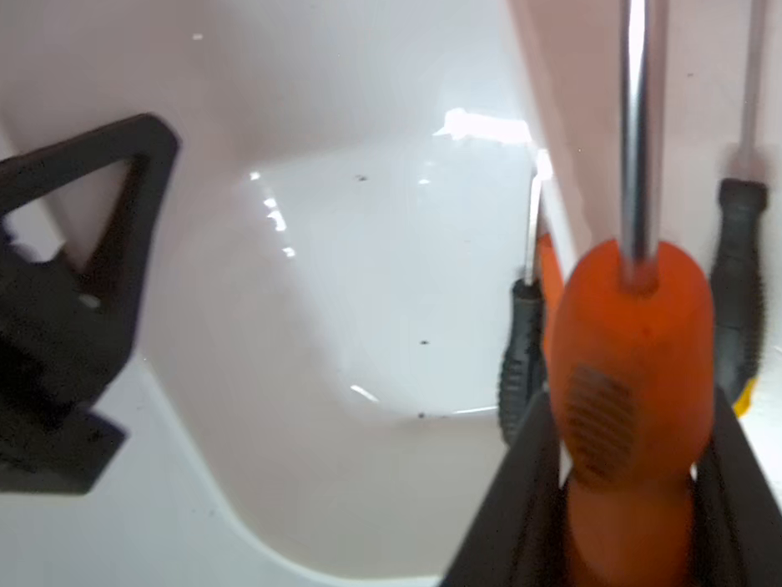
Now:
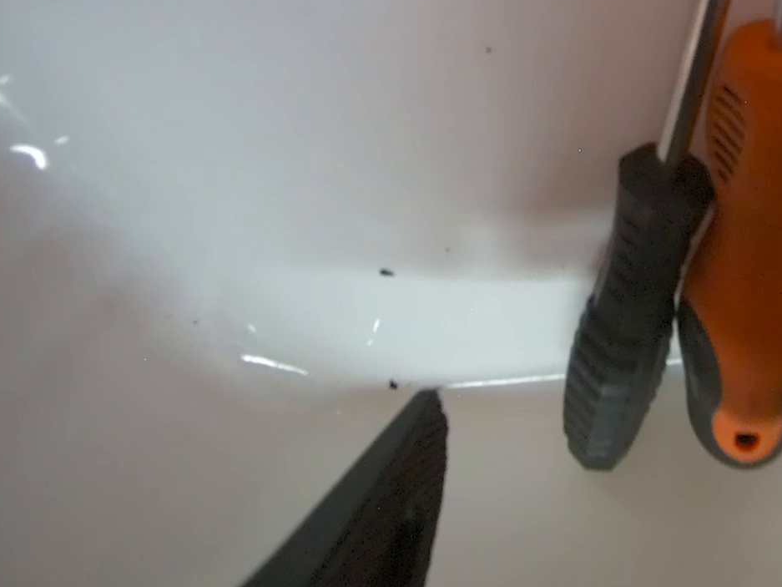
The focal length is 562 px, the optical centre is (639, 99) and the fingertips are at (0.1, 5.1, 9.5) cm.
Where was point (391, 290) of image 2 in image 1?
[425, 354]
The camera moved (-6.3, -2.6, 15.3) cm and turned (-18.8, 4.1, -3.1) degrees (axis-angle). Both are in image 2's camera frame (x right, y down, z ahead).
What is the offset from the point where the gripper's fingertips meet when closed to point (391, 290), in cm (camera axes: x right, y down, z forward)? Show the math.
Match in image 1: (425, 354)
Lens distortion: small, but non-square pixels can throw off triangulation
Estimated depth: about 12.4 cm
Right of the camera: about -5.5 cm
Down from the camera: about 3.9 cm
Offset = (right, down, depth) - fingertips = (-5.5, 3.9, 12.4) - (0.1, 5.1, 9.5) = (-5.6, -1.2, 2.9) cm
If I closed now, would that point be between the fingertips? no
